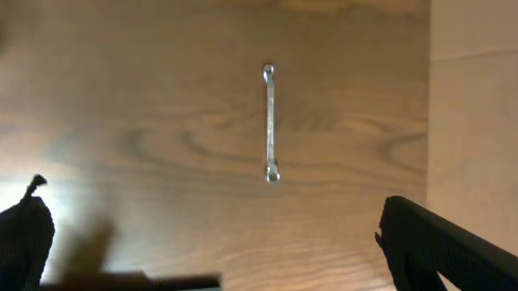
Prompt: How far is the small wrench near (269, 69) from the end effector fingertips?
Response: approximately 41.0 centimetres

